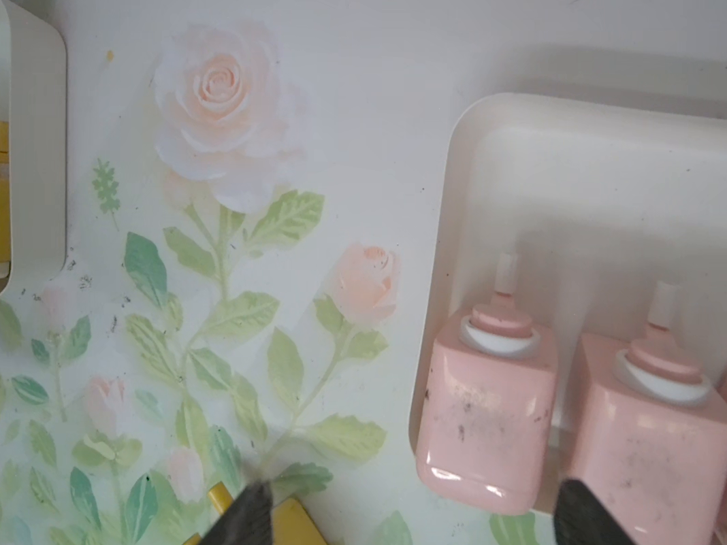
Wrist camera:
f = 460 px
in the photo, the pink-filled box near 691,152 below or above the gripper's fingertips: above
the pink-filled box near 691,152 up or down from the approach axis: up
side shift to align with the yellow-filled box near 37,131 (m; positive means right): -0.253
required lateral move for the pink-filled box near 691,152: right
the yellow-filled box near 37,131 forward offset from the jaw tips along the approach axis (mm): 239
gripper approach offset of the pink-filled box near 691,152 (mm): 165
